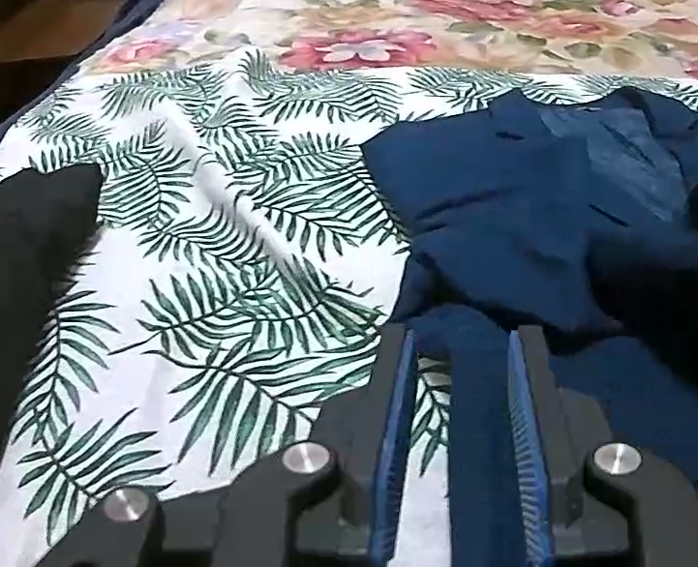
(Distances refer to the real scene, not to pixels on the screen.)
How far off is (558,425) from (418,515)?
0.542 ft

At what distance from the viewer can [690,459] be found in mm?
221

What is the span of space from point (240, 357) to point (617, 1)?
3.460 ft

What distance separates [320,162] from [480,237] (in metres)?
0.186

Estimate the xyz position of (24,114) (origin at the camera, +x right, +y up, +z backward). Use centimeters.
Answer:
(-39.2, 17.7, -60.9)

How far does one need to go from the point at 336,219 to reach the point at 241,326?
131 millimetres

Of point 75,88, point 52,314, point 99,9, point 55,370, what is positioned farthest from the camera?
point 99,9

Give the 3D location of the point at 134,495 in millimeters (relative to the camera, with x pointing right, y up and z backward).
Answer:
(-31, -30, -77)

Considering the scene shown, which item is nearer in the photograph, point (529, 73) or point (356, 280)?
point (356, 280)

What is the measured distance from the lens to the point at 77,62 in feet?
2.673

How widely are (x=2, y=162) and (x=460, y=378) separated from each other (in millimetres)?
503

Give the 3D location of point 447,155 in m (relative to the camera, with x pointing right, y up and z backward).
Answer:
(0.080, 0.104, -0.472)

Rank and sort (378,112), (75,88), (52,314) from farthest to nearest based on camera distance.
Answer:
(75,88)
(378,112)
(52,314)

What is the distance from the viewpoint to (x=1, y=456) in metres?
0.250

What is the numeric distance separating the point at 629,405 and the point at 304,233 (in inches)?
9.72

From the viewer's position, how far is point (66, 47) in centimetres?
105.6

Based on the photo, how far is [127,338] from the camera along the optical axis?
0.320 meters

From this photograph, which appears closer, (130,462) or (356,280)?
(130,462)

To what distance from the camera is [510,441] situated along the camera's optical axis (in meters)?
0.232

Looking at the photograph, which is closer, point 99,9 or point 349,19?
point 349,19

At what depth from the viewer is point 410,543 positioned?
0.223 m

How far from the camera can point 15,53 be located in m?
1.082

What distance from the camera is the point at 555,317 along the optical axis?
29.9 centimetres
